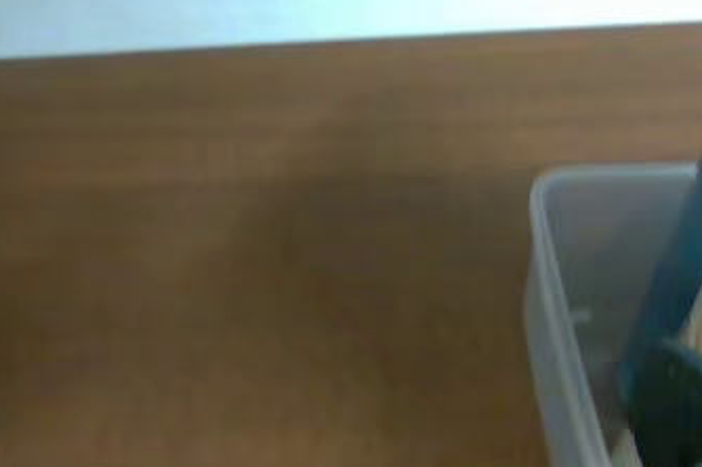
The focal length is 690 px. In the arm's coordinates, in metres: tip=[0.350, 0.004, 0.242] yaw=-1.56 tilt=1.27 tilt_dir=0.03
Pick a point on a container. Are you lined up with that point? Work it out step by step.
Container: pixel (606, 209)
Where the gripper would land if lowered vertically: below the picture
Gap right in the picture: about 0.134 m
Gap up in the picture: about 0.174 m
Picture right, in the arm's axes = (cos(yaw), sin(yaw)) = (cos(-1.56), sin(-1.56)) = (0.011, -1.000)
Picture up, in the arm's axes = (-sin(yaw), cos(yaw)) = (1.000, 0.011)
Move = gap right * picture right + gap up * picture up = 0.134 * (0.011, -1.000) + 0.174 * (1.000, 0.011) = (0.175, -0.132) m
Goal = tip + move = (0.350, 0.004) + (0.175, -0.132) = (0.525, -0.128) m
Length of the move = sqrt(0.175^2 + (-0.132)^2) = 0.219 m
Lined up (within 0.02 m)? 0.219 >= 0.02, so no
